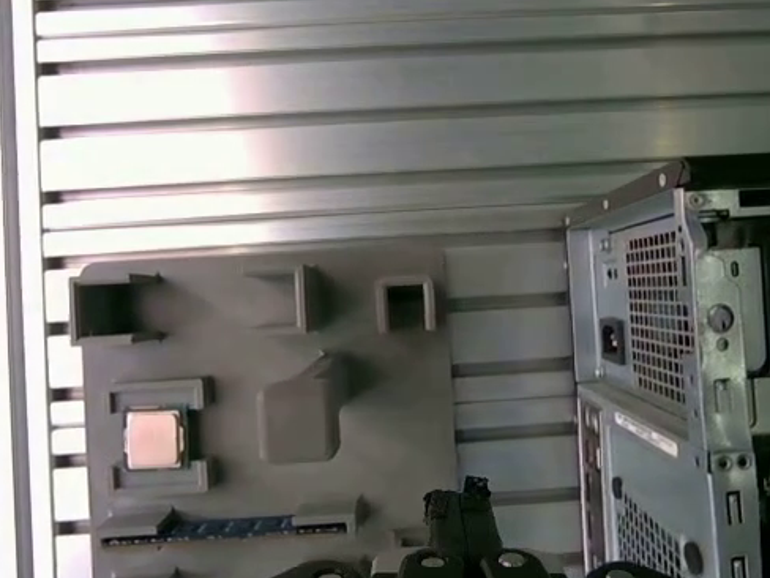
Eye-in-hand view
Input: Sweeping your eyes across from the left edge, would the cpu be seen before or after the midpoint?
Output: before
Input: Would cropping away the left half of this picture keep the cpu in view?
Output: no
